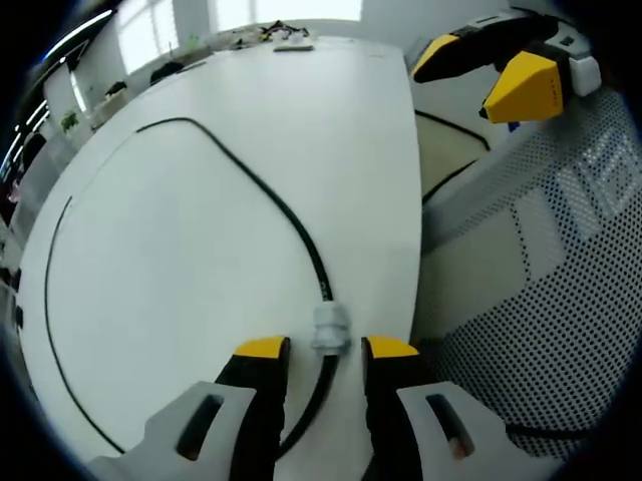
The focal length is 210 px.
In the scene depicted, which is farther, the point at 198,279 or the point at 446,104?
the point at 446,104

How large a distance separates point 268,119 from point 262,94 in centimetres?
11.7

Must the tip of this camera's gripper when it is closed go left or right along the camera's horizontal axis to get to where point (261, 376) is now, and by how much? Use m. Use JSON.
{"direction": "left", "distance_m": 0.027}

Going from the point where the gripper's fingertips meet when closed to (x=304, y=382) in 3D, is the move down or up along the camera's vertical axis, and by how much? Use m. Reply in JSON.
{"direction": "down", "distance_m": 0.026}

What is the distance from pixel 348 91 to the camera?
31.2 cm

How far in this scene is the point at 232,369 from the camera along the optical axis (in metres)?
0.066

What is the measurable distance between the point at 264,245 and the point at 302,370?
3.60 inches

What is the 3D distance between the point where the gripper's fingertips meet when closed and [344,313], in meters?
0.021

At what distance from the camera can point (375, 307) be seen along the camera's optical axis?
0.132m

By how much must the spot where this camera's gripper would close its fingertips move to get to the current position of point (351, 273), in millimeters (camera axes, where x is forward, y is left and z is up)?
(29, -15, 37)

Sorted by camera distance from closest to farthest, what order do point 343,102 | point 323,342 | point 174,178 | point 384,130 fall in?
1. point 323,342
2. point 174,178
3. point 384,130
4. point 343,102

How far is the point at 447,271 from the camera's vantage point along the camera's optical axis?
0.144 m

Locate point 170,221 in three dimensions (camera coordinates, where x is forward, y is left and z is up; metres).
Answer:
(0.162, 0.146, 0.019)

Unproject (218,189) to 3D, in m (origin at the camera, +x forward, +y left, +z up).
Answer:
(0.181, 0.102, 0.050)

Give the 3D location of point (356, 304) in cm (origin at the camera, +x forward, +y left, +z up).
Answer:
(13.3, -2.1, -4.0)

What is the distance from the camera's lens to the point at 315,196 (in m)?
0.177

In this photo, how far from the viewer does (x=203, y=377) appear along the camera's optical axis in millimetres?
102

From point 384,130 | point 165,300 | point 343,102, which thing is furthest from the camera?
point 343,102

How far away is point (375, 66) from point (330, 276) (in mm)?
653

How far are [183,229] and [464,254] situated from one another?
23.2cm

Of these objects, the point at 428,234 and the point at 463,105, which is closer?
the point at 428,234

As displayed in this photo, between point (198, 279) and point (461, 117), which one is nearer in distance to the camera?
point (198, 279)

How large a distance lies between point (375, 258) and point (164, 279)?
16.9 cm

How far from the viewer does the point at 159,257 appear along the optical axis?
0.471 ft

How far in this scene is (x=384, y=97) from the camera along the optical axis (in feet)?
1.013

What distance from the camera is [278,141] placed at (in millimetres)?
219
